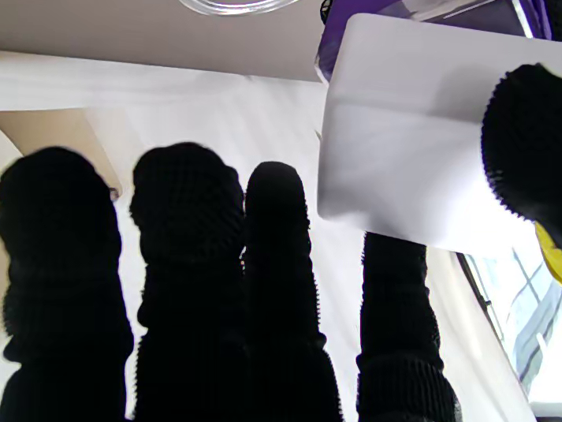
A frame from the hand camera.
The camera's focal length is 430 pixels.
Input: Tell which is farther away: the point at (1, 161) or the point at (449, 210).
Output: The point at (1, 161)
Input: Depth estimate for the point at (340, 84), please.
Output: ~3.9 inches
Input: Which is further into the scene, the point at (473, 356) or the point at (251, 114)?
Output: The point at (473, 356)
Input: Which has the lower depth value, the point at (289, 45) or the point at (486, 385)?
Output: The point at (289, 45)
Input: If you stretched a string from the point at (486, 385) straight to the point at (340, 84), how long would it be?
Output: ~34.8 inches
